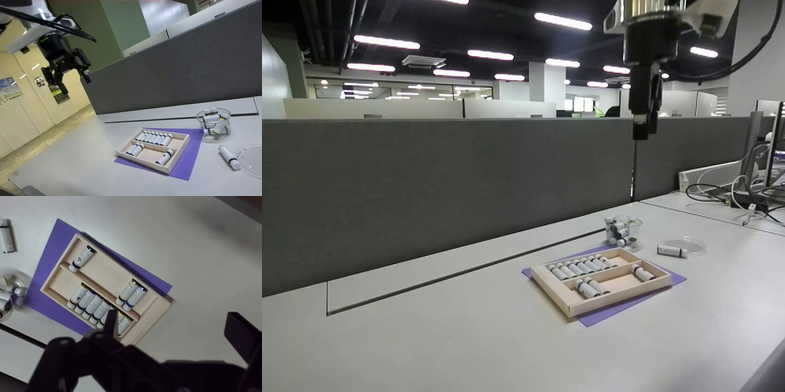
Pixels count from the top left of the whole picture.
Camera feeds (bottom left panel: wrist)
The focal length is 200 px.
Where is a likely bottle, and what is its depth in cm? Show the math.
Position in the image: (6, 239)
Edges: (2, 219), (9, 252)
Apparent span = √((9 - 2)² + (252 - 219)²) = 34 px
Real span ≈ 7.9 cm
Distance from the camera = focal length · real span / apparent span = 200 · 7.9 / 34 = 46.5 cm
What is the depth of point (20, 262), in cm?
52.5
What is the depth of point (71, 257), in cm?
51.0
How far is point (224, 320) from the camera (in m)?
0.555
